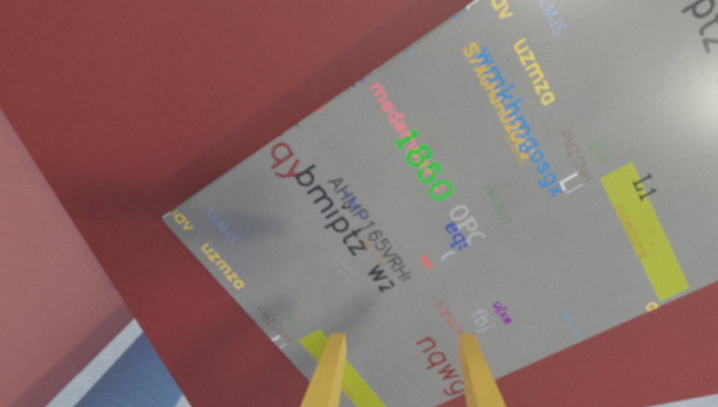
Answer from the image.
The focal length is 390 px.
Depth to the book at column 510, row 179, please. Round it.
=> roughly 16 cm
Are the camera and pixel column 185, row 228 separated by more than 30 cm? Write 1 for yes and 0 for no.
=> 0
Find the depth of pixel column 137, row 96. Round it.
=> roughly 18 cm
Judging from the image, how far is the book at column 510, row 179 from pixel column 10, row 368? Round it.
=> roughly 57 cm
